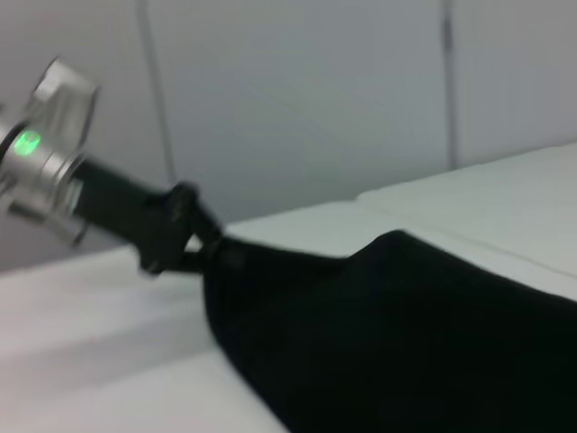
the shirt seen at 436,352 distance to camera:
44.1cm
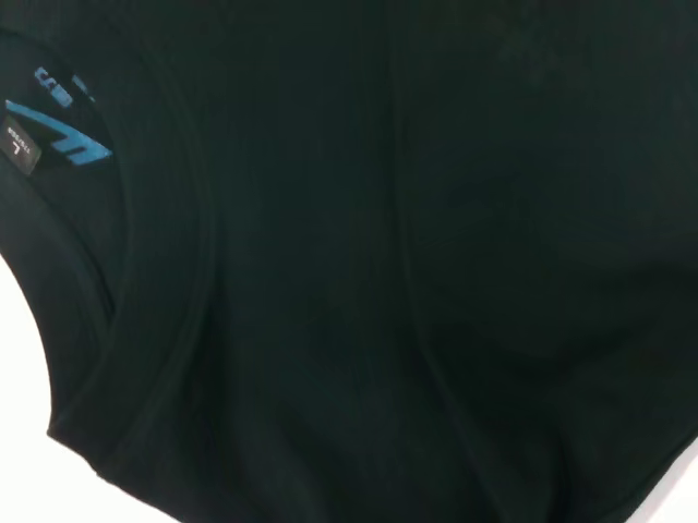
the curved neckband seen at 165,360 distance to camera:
22.2cm
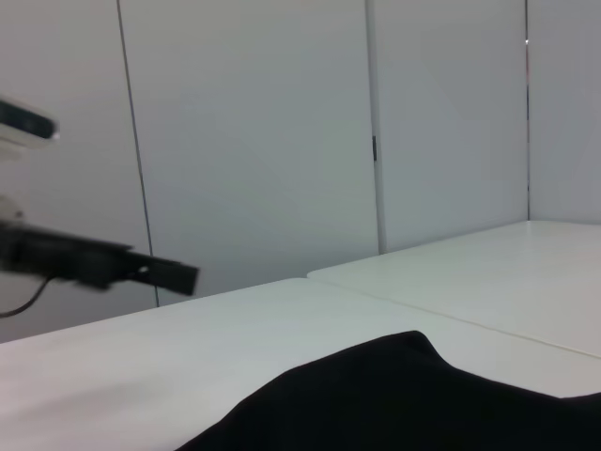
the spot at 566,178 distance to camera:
115.9cm
